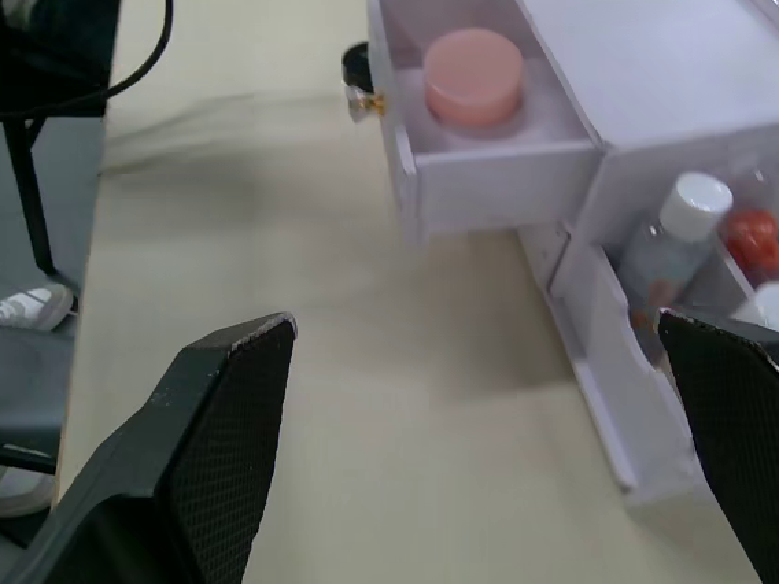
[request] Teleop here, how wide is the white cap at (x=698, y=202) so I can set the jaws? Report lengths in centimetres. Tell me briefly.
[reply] The width across the white cap at (x=698, y=202) works out to 2.2 cm.
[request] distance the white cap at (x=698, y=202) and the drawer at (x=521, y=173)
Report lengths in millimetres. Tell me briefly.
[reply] The straight-line distance between the white cap at (x=698, y=202) and the drawer at (x=521, y=173) is 72 mm.
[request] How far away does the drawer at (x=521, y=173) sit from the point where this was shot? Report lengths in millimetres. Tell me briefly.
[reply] Along the camera's viewing axis, the drawer at (x=521, y=173) is 231 mm out.
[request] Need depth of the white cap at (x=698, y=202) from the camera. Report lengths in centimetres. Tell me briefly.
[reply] The estimated depth of the white cap at (x=698, y=202) from the camera is 21.6 cm.
